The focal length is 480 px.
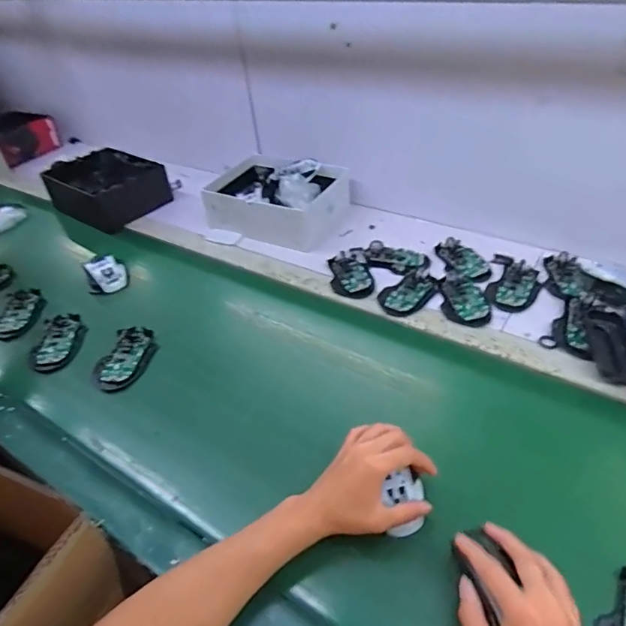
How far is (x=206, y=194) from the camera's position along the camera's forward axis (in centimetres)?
91.8

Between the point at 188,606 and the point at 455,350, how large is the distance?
0.460m

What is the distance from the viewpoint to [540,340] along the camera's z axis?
67.6cm

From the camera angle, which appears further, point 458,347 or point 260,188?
point 260,188

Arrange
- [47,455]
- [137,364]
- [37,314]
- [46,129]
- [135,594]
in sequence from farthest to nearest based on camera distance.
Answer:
[46,129] > [37,314] > [137,364] > [47,455] > [135,594]

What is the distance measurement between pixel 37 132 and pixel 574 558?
1.559 meters

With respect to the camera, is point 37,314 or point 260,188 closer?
point 37,314

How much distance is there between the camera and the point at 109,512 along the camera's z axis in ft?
1.736

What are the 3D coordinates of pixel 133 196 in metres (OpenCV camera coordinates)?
(-0.389, -0.254, 1.037)

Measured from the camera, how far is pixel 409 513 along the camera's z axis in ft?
1.548

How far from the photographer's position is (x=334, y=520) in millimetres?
456

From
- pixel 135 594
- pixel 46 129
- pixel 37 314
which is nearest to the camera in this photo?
pixel 135 594

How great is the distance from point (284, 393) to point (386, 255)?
0.312 meters

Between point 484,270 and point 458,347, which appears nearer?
point 458,347

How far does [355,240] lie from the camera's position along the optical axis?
93.1 centimetres

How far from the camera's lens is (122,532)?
0.514 m

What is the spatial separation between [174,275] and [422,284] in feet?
1.474

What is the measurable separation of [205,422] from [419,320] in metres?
0.350

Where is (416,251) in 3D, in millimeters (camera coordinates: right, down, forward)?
(189, -113, 873)

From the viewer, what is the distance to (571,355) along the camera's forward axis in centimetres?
64.5

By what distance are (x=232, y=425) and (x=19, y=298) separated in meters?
0.455

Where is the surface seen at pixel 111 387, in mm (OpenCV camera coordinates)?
(-281, 104, 665)

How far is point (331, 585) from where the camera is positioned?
0.476 m
